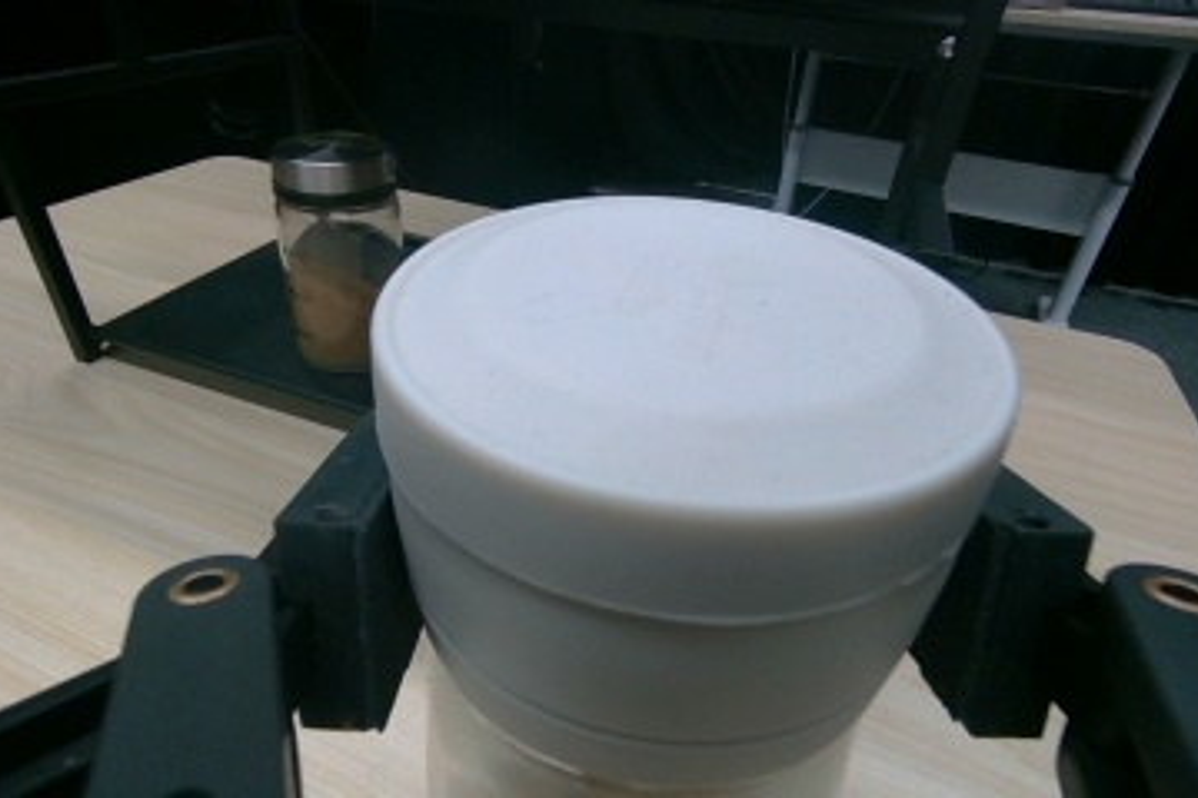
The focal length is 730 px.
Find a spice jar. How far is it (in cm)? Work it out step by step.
Position in the image: (334, 167)
Endpoints: (282, 256), (402, 245)
Size in the image = √((402 − 282)² + (256 − 245)²) = 121 px
Physical size ≈ 6.1 cm
Depth = focal length × physical size ÷ size in the image = 730 × 6.1 ÷ 121 = 36.8 cm
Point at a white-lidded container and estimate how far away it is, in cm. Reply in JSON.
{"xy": [697, 397], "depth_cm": 6.2}
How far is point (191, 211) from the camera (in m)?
0.647
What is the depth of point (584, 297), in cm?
7.4
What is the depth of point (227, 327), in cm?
43.8
